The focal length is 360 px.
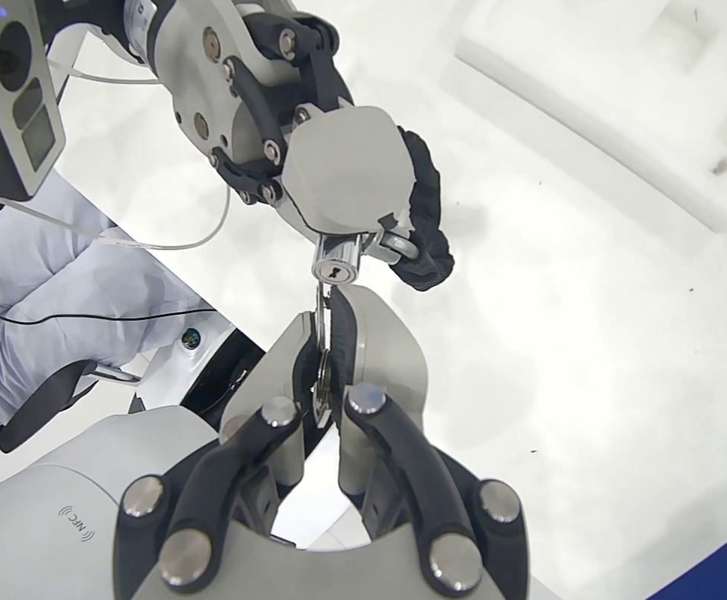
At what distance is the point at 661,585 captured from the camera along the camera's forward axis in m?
0.389

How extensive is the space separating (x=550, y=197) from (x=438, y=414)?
262mm

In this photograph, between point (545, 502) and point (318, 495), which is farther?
point (318, 495)

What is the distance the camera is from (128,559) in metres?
0.056

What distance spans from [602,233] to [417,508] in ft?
1.258

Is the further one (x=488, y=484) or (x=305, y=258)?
(x=305, y=258)

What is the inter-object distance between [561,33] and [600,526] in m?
0.503

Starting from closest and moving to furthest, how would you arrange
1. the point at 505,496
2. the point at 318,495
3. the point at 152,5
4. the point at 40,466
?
the point at 505,496 → the point at 152,5 → the point at 40,466 → the point at 318,495

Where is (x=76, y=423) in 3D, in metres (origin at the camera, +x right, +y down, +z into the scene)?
(-1.046, 0.449, 1.166)

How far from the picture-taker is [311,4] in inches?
14.99

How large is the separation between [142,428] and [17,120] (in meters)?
0.413

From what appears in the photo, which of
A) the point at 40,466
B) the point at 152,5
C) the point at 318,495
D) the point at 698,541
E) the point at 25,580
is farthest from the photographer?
the point at 318,495

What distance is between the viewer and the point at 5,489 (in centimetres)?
28.2

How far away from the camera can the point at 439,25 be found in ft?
1.181

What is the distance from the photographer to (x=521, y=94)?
1.129ft

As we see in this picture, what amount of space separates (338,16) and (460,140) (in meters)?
0.189

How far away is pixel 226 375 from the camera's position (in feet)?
2.551

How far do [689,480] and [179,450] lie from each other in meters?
0.579

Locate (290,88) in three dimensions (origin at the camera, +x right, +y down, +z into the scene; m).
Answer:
(-0.029, -0.082, 0.136)

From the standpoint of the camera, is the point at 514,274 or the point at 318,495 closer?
the point at 514,274

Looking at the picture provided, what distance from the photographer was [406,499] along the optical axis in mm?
67

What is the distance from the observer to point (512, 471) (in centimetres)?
41.2

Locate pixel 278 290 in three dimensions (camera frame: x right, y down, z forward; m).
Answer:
(-0.110, -0.011, 0.441)
